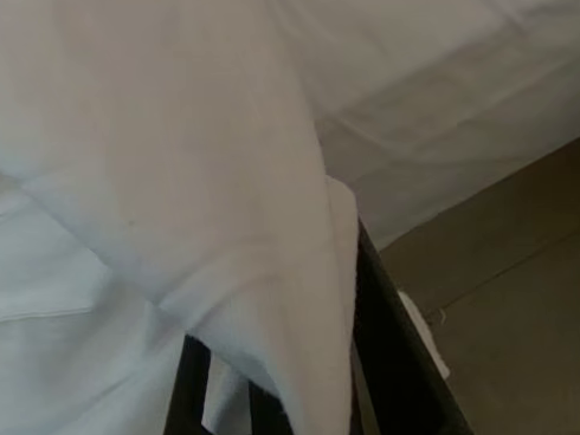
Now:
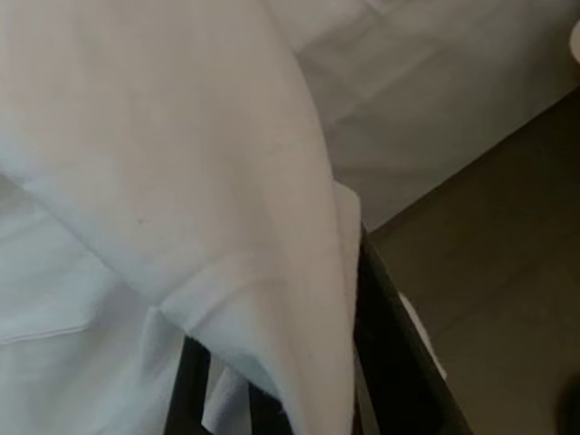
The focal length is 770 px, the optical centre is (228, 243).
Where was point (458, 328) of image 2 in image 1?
[519, 270]
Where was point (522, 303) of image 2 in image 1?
out of view
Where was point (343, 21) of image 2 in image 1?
[482, 34]
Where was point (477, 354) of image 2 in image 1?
[535, 297]
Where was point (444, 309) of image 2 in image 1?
[507, 249]
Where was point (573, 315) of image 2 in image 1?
out of view
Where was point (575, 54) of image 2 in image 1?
out of view
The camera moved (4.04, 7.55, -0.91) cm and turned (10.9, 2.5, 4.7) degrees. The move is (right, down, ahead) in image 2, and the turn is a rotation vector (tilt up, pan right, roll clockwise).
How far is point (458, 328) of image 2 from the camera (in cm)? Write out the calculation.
In image 1: (519, 270)
Lens distortion: small
Without the rotation = (519, 270) rotated by (-10.9, -2.5, -4.7) degrees = (494, 395)
Shift in y = 395 − 328 = 67 px
Pixels from centre = 395 − 243 = 152 px
Depth = (focal length × move down − pixels from centre × move ahead) / shift = (770 × 7.55 − 152 × (-0.91)) / 67 = (5813.5 − (-138.32)) / 67 = 5951.82 / 67 = 88.8 cm
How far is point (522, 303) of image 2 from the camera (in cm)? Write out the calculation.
In image 1: out of view, so can't triangulate
Depth ≈ 89.3 cm
